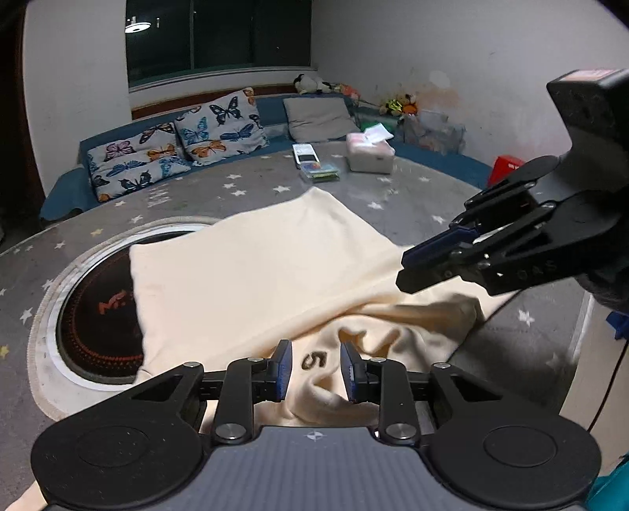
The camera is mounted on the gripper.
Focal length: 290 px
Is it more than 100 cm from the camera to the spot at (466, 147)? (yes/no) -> yes
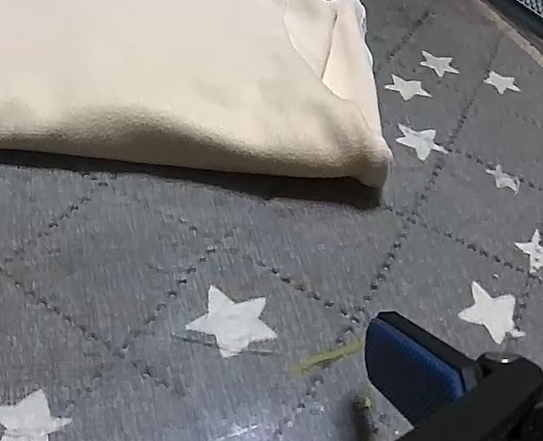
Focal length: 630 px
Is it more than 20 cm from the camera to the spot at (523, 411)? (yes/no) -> no
